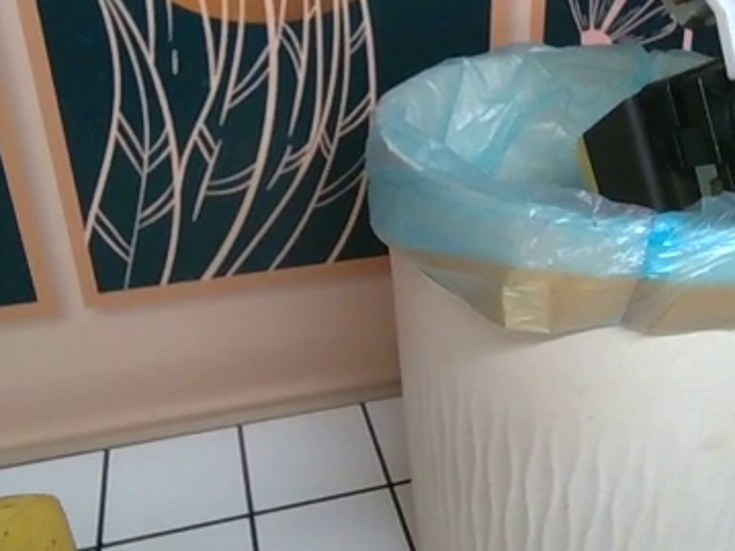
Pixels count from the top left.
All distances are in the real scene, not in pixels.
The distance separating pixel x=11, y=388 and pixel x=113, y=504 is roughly 13.4 cm.
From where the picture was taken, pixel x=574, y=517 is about 39.4 cm away.
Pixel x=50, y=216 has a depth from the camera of 59.9 cm.
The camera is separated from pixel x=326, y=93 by 59.6 cm.
